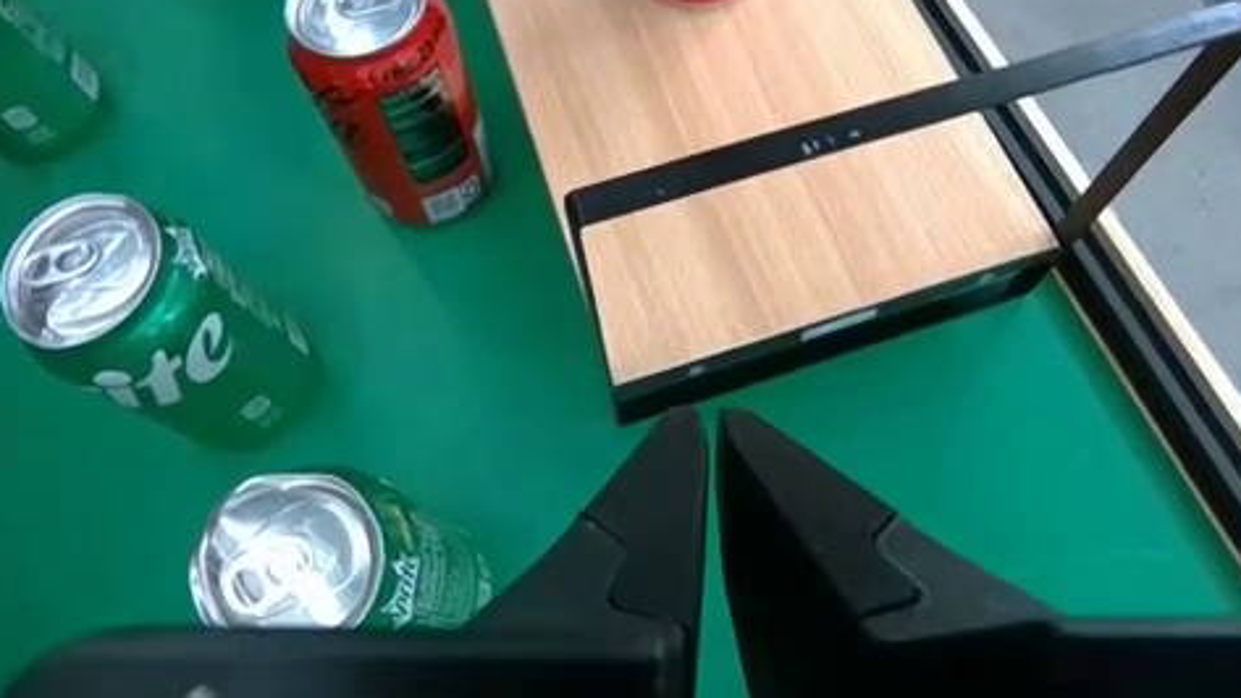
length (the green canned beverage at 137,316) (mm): 129
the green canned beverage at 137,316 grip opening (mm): 61
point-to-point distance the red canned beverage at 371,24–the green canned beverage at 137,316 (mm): 132
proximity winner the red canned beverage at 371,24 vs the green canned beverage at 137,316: green canned beverage
